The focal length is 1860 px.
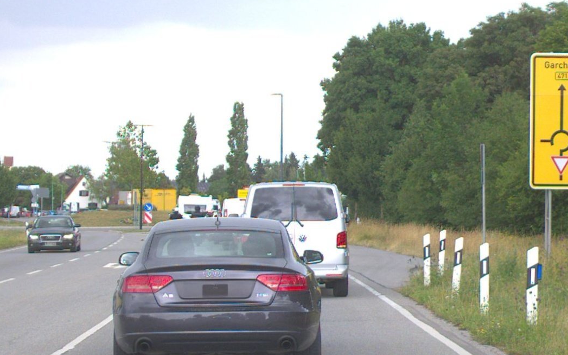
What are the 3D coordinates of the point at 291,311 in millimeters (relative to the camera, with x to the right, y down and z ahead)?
(57, 1111, 15464)

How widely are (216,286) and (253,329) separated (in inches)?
18.4

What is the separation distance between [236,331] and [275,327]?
34 centimetres

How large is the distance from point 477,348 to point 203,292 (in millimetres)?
4883

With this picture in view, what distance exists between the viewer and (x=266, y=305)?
50.8 ft

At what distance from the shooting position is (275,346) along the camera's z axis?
610 inches

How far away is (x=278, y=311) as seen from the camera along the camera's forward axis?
15.5 m

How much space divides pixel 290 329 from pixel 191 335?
82 cm

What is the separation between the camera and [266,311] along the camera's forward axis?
15462 mm

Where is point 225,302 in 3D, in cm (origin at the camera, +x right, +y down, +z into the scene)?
(-49, 103, 1550)

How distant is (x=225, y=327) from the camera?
1534cm

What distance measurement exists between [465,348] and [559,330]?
198 centimetres

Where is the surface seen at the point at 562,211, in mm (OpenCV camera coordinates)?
(10639, 1315, 70811)

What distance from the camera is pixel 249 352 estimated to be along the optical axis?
15526 millimetres

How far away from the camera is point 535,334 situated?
20.4 meters

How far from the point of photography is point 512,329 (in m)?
20.0

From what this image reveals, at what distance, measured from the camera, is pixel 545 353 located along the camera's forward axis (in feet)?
60.6
